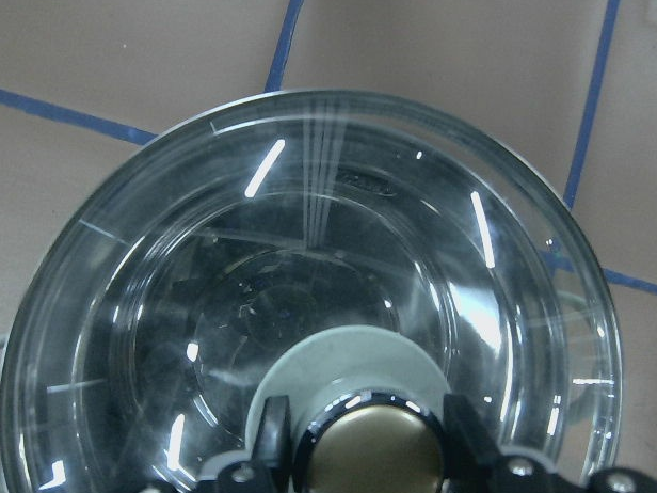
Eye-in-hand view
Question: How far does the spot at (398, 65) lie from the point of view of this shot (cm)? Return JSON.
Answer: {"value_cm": 35.2}

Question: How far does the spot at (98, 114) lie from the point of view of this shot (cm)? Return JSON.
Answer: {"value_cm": 31.8}

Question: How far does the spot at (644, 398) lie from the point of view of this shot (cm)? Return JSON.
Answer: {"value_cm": 39.7}

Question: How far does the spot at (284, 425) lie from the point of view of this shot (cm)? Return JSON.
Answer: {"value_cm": 14.6}

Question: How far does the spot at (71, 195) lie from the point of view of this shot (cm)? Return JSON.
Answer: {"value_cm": 31.7}

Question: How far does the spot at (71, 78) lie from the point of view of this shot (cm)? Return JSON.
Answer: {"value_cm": 31.5}

